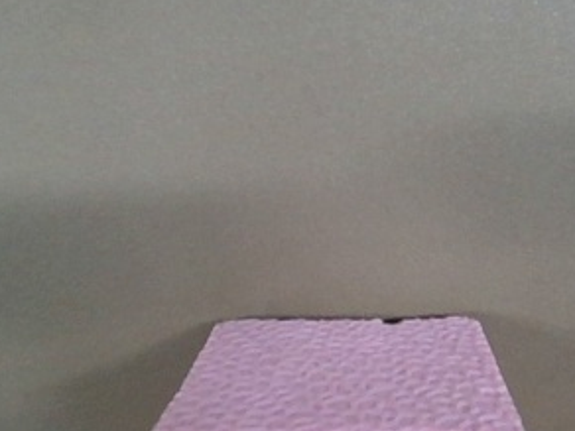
[request] How far away from the viewer does the spot at column 477, row 351 sit? In mm, please. Format: JSON
[reply] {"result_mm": 149}
[request] Which one is more distant from the lens: the spot at column 361, row 388 or the spot at column 564, row 245? Format: JSON
[reply] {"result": "spot at column 564, row 245"}
[request] What's the length of the vector from the spot at column 477, row 351 to the spot at column 361, row 388? In mm, please. Format: JSON
[reply] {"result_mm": 30}
[request] What's the camera's distance to the spot at column 316, row 146? In mm, please. Format: JSON
[reply] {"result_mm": 173}
